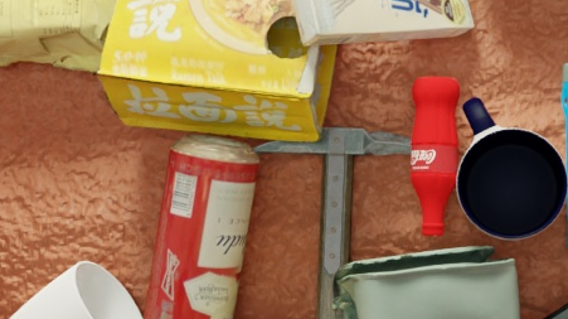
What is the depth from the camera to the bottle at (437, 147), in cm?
87.6
